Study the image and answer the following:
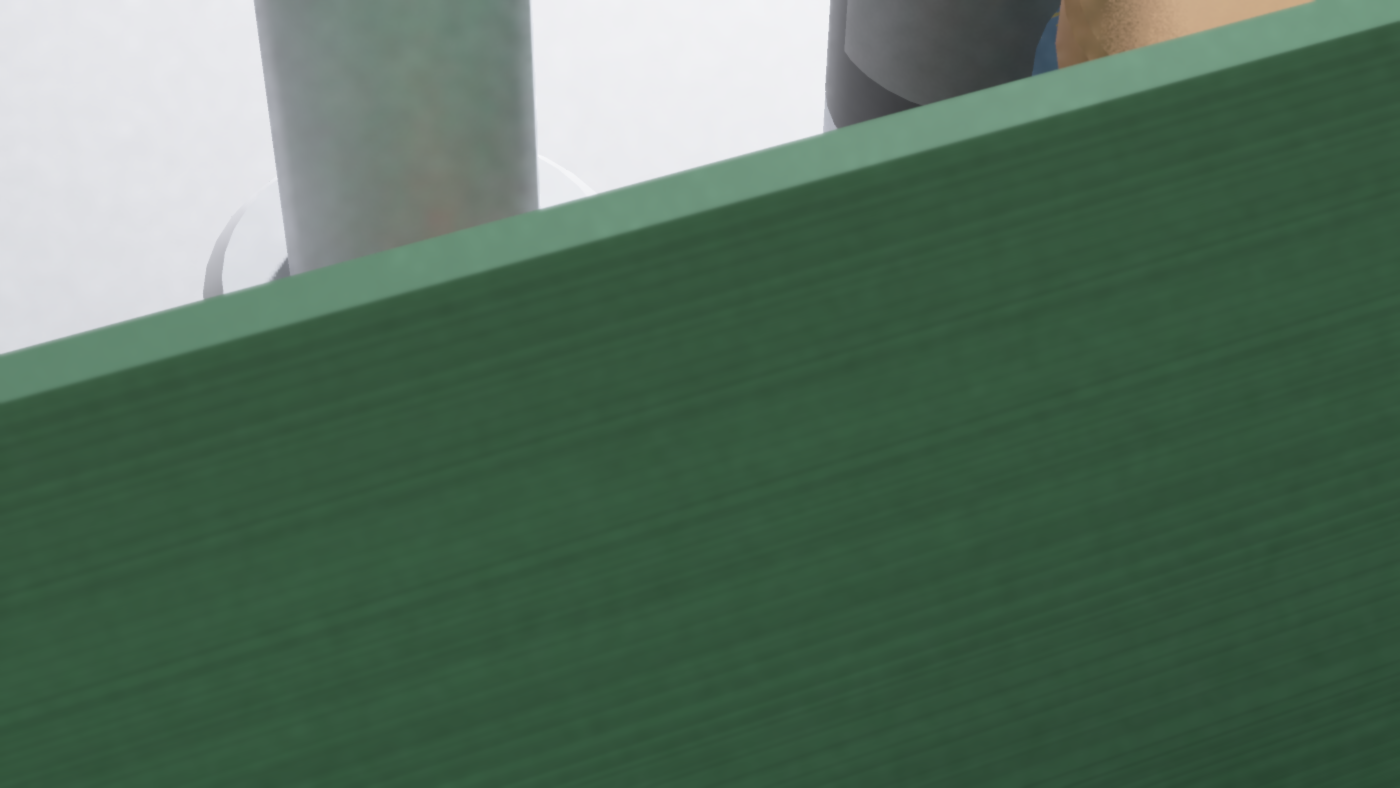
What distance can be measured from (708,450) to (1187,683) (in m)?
0.11

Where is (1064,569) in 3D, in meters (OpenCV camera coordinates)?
(0.046, 0.022, 0.370)

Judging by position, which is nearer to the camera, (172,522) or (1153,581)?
(172,522)

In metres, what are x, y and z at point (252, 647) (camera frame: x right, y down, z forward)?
(-0.049, 0.028, 0.318)

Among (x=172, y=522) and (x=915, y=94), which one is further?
(x=915, y=94)

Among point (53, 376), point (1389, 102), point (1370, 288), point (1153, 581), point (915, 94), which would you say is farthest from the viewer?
point (915, 94)

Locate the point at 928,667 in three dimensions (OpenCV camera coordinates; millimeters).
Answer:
(29, 35, 374)

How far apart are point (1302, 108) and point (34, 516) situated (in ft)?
0.47

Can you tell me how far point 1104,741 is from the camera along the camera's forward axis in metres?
0.41

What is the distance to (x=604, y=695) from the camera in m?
0.35

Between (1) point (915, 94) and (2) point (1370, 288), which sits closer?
(2) point (1370, 288)

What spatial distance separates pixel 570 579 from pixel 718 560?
0.02 meters

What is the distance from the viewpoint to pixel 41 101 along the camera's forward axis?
0.63 metres

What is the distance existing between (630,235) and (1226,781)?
0.17 metres

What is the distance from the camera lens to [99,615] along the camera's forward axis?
1.000ft

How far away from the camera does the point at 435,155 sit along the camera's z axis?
1.633 ft

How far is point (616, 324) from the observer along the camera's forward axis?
0.30 metres

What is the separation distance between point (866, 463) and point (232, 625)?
0.08 metres

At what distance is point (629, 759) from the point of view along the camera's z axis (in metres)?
0.36

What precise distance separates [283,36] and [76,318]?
124 mm

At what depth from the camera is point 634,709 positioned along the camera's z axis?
35.5cm

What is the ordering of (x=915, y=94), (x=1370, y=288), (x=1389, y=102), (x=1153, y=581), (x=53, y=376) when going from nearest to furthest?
(x=53, y=376)
(x=1389, y=102)
(x=1370, y=288)
(x=1153, y=581)
(x=915, y=94)

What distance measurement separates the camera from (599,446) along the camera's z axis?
1.039 ft
